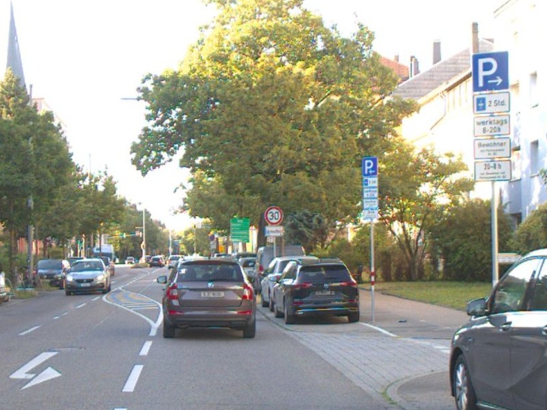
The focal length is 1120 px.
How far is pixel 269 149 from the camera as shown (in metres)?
37.6

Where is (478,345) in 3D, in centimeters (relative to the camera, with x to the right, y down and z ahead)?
(184, 121, 1020)

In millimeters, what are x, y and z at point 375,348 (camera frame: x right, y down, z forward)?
(1634, 2217, 18125)

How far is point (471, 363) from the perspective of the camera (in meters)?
10.3

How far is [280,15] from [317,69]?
4880 mm

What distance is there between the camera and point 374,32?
48068 millimetres

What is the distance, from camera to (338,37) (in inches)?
1864

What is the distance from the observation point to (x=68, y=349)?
1838cm

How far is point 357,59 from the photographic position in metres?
46.7

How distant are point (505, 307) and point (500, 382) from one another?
677mm

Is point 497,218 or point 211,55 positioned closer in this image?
point 211,55

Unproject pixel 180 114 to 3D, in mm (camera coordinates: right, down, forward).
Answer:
(-4004, -3707, 48262)

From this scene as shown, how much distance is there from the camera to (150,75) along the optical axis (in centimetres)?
4588

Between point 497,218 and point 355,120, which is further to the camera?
point 497,218

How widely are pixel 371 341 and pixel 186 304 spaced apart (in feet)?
11.0

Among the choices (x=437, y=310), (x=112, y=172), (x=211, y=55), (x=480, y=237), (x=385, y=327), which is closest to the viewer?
(x=385, y=327)

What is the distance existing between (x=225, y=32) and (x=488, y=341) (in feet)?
118

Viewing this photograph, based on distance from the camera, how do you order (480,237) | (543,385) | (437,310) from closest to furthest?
(543,385) < (437,310) < (480,237)

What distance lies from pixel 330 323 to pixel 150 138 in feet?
70.9

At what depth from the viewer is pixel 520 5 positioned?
4953cm

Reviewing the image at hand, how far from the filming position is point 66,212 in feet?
216

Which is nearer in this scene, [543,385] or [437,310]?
[543,385]

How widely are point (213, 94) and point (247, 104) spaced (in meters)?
5.86
